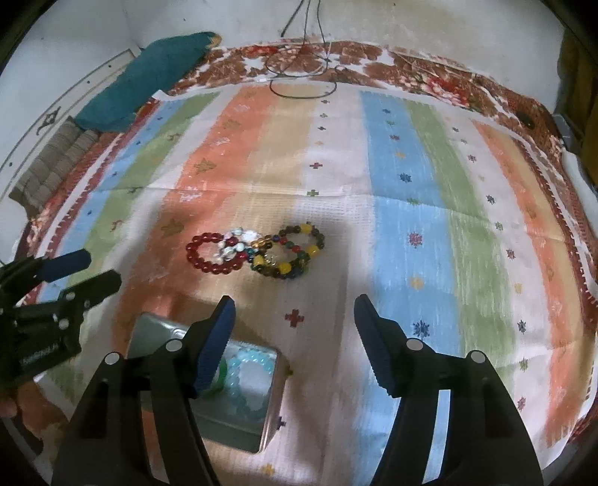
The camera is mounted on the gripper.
Measured in 3D, the distance from the teal cushion at (148, 78) to the metal tin at (240, 429) is 962 mm.
In camera coordinates, the metal tin at (240, 429) has a depth of 167 mm.
The z-distance from the camera to point (383, 406) is 174 mm.
Of point (200, 406) and the teal cushion at (148, 78), the one with the larger depth is the teal cushion at (148, 78).
The camera is separated from point (347, 292) by 241 mm.
Comparing how far point (327, 354) and point (154, 207) are from the camera, the farther is point (154, 207).
Point (147, 250) lies at roughly 276 mm from the camera.
Measured point to point, point (383, 406) and point (147, 250) are 349 mm apart.
